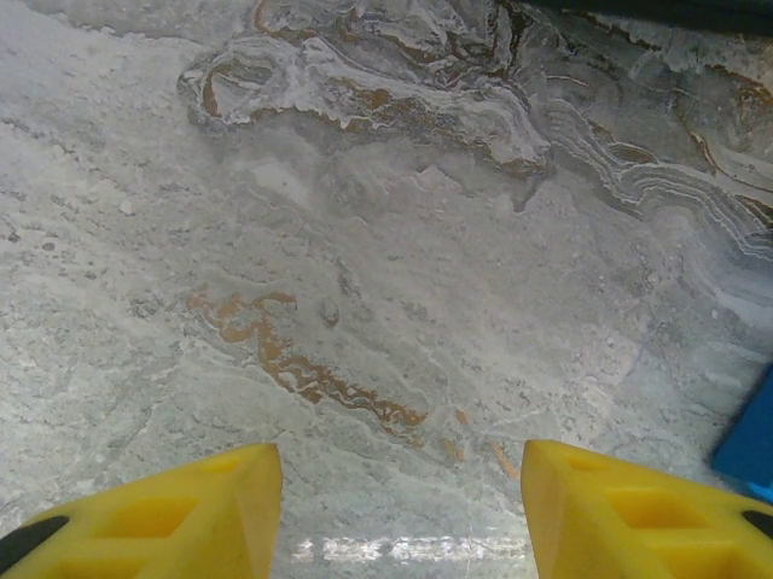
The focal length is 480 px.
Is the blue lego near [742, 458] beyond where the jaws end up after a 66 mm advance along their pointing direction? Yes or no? No.
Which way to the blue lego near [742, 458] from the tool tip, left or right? right
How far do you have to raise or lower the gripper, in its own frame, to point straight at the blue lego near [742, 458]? 32 mm down.
